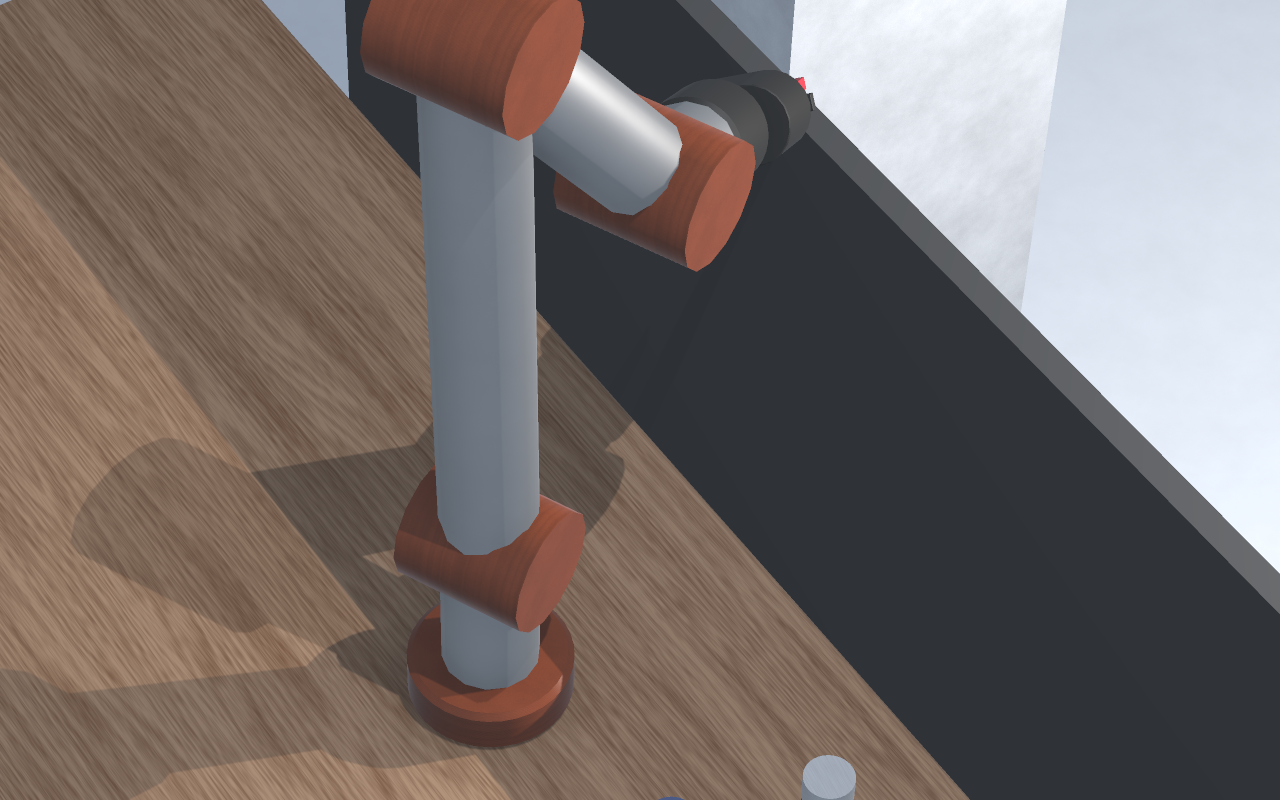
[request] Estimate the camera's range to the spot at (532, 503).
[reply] 2.34 meters
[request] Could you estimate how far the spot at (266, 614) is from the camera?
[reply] 2.53 meters
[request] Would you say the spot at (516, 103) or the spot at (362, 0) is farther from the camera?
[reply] The spot at (362, 0)
